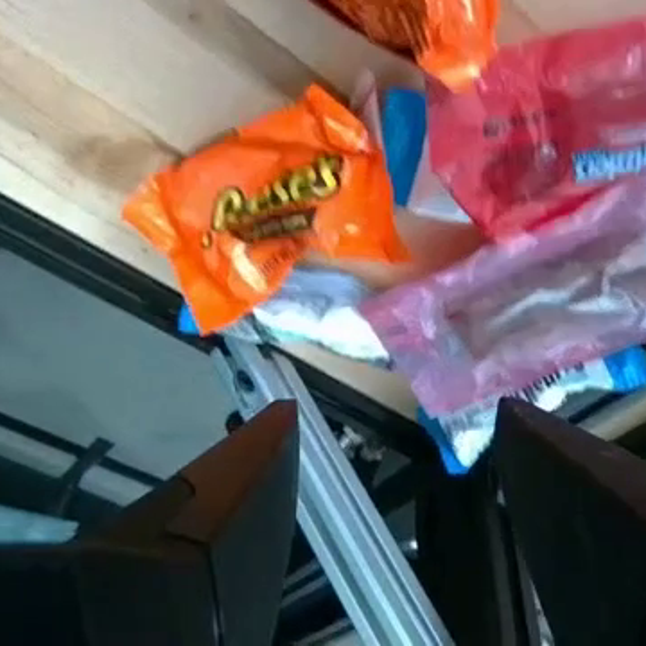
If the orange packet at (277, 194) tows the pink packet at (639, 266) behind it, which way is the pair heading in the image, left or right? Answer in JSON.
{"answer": "left"}
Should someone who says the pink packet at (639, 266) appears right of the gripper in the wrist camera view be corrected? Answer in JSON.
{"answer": "no"}
